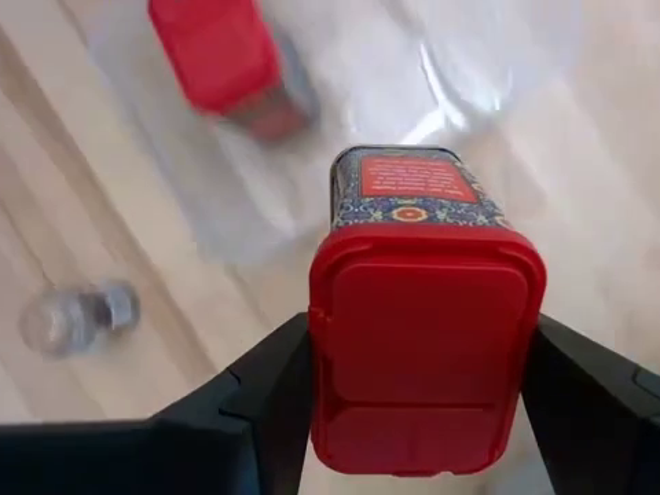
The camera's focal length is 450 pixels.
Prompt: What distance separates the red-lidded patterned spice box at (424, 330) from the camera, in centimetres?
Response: Estimated at 8.6 cm.

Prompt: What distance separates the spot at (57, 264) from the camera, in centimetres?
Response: Estimated at 32.5 cm.

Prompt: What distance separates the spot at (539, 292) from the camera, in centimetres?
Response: Estimated at 8.2 cm.

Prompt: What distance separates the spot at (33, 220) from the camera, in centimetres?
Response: Estimated at 32.6 cm.

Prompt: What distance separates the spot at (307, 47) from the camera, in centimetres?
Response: Estimated at 28.0 cm.

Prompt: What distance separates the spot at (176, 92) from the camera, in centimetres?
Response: Estimated at 29.9 cm.

